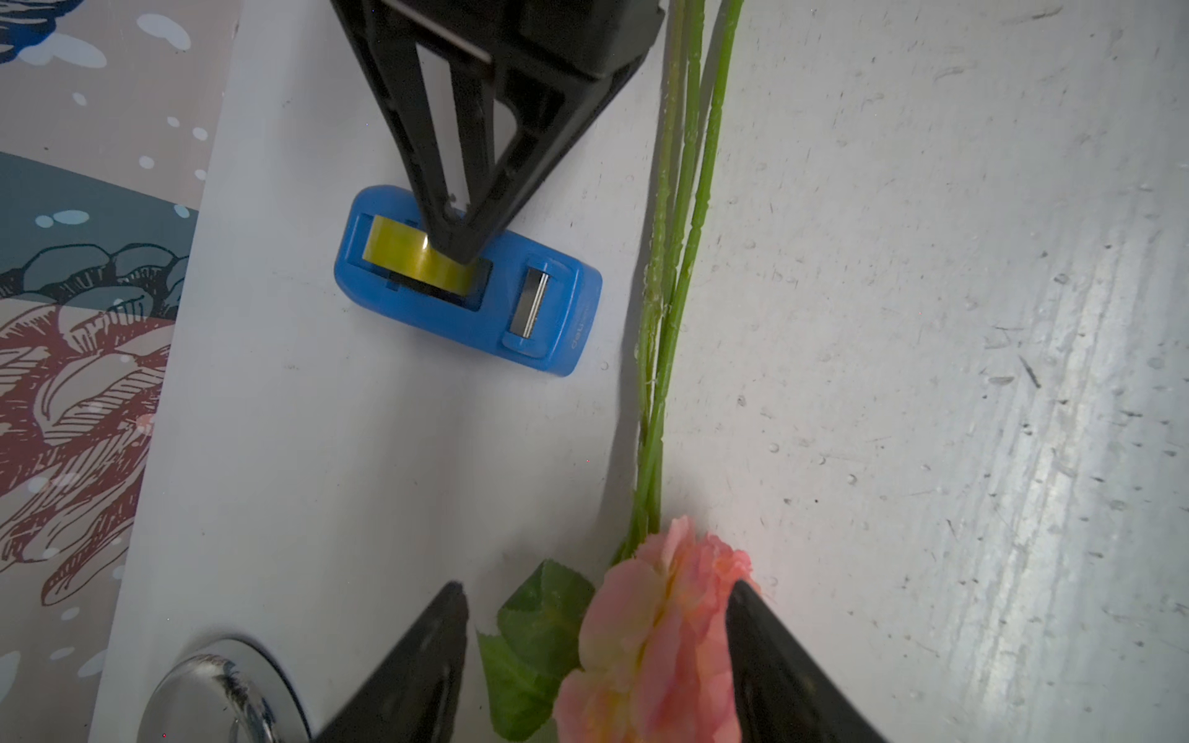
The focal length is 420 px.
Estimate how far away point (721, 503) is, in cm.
17.8
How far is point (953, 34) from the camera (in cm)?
15.9
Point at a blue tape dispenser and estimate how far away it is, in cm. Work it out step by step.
Pixel: (514, 305)
Endpoints: (345, 232), (588, 330)
Span in pixels = √((588 - 345)² + (330 - 232)²) = 262 px
Physical span ≈ 12.1 cm
Distance = focal length · physical span / span in pixels = 420 · 12.1 / 262 = 19.4 cm
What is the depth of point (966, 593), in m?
0.148
